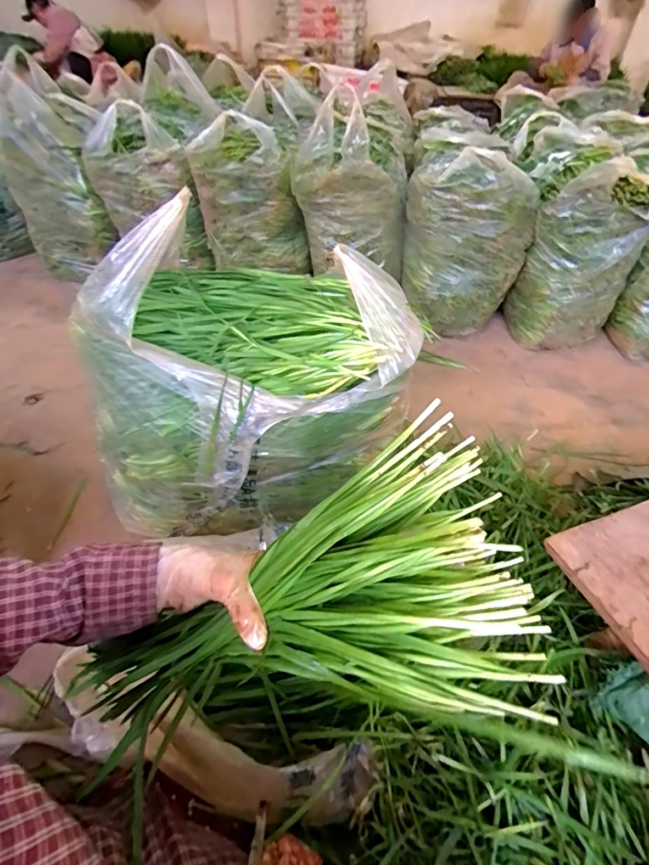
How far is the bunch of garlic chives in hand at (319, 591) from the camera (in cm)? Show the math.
Edge pixels: (78, 680), (564, 680)
Real span ~ 43.2 cm
Span in the image = 564 - 78 = 486 px
Focal length ~ 430 px
Depth = focal length * real span / span in the image = 430 * 43.2 / 486 = 38.2 cm
